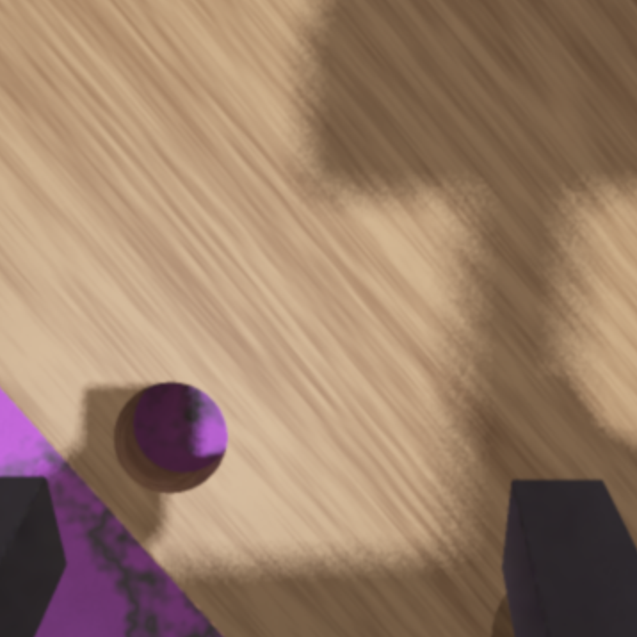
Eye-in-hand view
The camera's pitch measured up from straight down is 2°.
